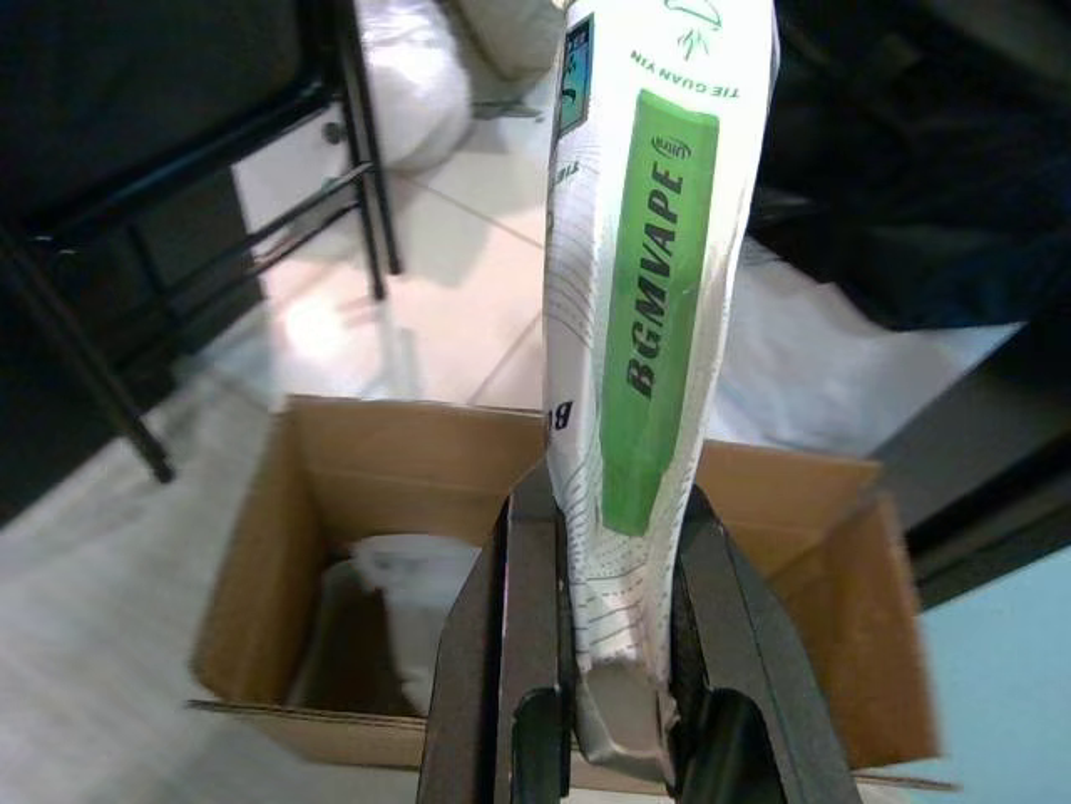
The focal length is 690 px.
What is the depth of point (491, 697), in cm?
6.5
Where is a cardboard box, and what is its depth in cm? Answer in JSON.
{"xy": [854, 598], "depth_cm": 48.5}
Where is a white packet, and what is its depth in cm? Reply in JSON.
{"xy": [666, 79], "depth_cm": 7.2}
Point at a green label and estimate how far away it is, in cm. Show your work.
Position in the image: (675, 141)
Endpoints: (626, 533), (677, 107)
Size in pixels = sqrt((677 - 626)**2 + (533 - 107)**2) = 429 px
Real size ~ 4.5 cm
Distance from the camera = focal length * real size / size in pixels = 690 * 4.5 / 429 = 7.2 cm
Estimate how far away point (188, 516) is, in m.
0.82
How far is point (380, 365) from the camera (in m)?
0.98
